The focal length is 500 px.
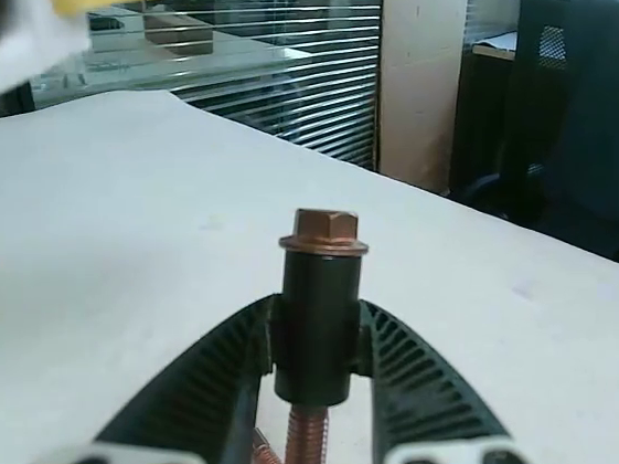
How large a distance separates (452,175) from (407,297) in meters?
1.595

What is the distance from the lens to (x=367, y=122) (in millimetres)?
1374

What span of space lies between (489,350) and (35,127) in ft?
1.998

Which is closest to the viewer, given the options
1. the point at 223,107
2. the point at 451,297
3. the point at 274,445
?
the point at 274,445

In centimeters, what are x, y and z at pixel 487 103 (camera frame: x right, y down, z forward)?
(64.7, -46.8, 178.7)

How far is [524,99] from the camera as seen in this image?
0.605m

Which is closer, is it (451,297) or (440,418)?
(440,418)

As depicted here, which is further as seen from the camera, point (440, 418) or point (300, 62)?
point (300, 62)

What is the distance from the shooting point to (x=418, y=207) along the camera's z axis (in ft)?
1.669

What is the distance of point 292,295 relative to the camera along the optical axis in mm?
124

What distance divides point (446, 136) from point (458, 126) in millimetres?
81

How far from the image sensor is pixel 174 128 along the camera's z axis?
680 millimetres

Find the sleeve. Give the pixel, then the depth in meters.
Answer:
(315, 334), 0.123 meters

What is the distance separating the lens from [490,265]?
1.366 ft

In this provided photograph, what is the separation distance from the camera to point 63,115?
0.702m

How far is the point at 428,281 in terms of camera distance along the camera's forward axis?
38.9cm

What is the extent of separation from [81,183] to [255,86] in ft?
2.089

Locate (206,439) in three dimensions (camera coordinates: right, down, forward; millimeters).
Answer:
(-17, 34, 84)
